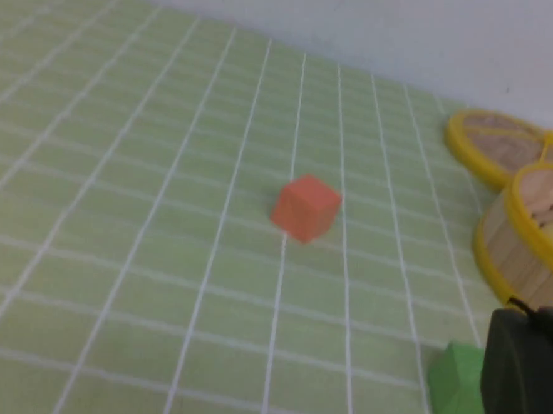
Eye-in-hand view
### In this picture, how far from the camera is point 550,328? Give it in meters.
It's about 0.102 meters away.

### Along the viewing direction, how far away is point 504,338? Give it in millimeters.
I'd estimate 100 millimeters.

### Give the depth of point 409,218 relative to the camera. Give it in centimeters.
Point 409,218 sits about 50.0 centimeters away.

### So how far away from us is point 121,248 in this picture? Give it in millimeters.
Roughly 365 millimeters.

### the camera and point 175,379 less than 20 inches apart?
yes

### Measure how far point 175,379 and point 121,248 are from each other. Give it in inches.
Around 4.1 inches.

